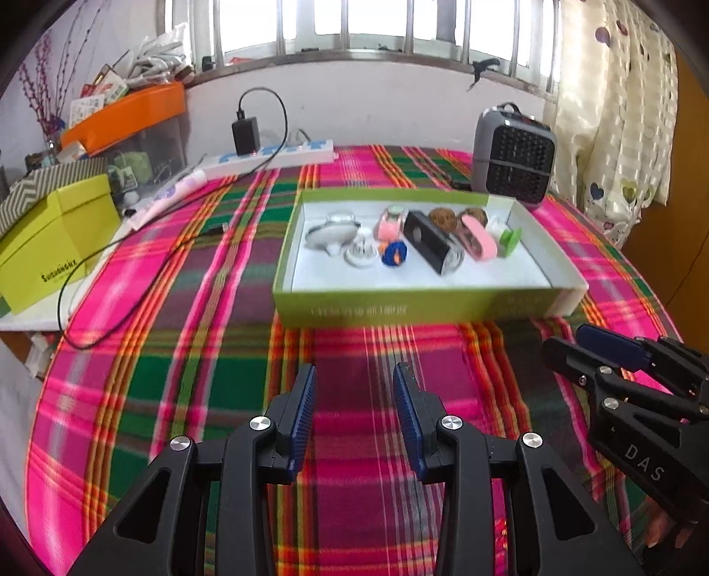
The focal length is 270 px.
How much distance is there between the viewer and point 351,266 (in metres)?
0.224

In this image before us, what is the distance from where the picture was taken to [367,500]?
10.8cm

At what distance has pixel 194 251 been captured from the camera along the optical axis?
0.813ft

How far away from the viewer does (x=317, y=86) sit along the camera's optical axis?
0.449 meters

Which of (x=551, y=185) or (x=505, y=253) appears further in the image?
(x=551, y=185)

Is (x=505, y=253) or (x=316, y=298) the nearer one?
(x=316, y=298)

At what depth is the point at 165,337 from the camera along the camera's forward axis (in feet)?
0.570

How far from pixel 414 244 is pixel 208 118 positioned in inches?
22.74

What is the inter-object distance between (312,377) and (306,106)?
0.593m

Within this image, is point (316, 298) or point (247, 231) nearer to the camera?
point (316, 298)

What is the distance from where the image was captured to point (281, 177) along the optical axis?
0.374m

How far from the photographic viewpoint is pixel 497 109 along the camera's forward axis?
0.777 feet

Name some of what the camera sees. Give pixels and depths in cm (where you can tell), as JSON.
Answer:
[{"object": "green-walled tray", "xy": [399, 306], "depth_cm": 16.5}, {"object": "white power strip", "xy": [284, 153], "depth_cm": 39.4}, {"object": "black cable", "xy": [136, 311]}, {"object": "grey heater", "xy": [514, 160], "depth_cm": 26.2}, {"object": "pink-and-green plaid cloth", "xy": [186, 355], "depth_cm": 16.5}]

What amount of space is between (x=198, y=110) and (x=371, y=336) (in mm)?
640

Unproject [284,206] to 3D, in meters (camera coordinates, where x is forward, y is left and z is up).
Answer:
(0.300, 0.083, 0.111)

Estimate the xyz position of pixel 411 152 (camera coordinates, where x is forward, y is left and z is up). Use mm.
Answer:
(474, -112, 293)

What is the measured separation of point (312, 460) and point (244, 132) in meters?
0.472

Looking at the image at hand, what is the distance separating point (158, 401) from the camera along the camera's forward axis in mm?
138
